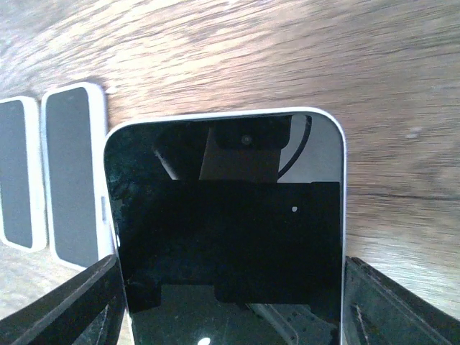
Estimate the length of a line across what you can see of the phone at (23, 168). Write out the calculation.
Real size ≈ 15.2 cm
Edge pixels: (23, 96), (23, 250)
Apparent size = 250 − 96 = 154 px
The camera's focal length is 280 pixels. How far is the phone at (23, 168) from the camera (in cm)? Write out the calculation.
Distance = focal length × real size / apparent size = 280 × 15.2 / 154 = 27.6 cm
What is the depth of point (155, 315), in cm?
9.0
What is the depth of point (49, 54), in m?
0.254
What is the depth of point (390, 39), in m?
0.122
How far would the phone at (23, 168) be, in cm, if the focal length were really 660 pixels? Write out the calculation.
Distance = focal length × real size / apparent size = 660 × 15.2 / 154 = 65.1 cm
